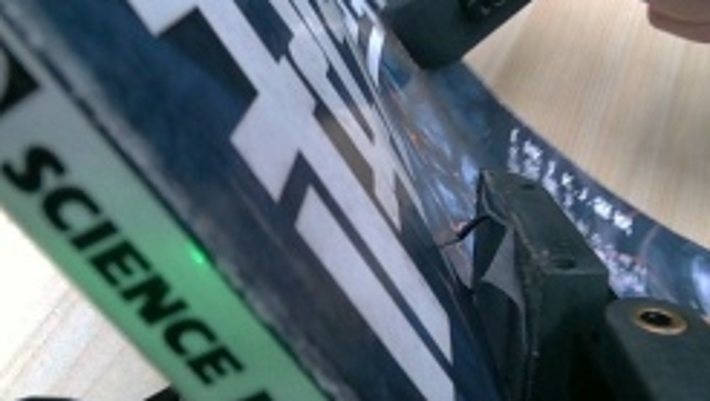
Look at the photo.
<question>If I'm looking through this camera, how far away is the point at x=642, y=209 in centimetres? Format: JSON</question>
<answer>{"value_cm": 25.9}</answer>
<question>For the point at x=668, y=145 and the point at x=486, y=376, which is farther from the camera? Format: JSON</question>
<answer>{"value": "point at x=668, y=145"}</answer>
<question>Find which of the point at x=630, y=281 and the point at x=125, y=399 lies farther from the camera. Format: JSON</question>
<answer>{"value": "point at x=630, y=281"}</answer>
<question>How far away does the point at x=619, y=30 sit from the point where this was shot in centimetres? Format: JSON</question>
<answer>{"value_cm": 33.0}</answer>
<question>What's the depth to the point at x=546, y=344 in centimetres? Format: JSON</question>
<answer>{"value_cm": 8.0}</answer>
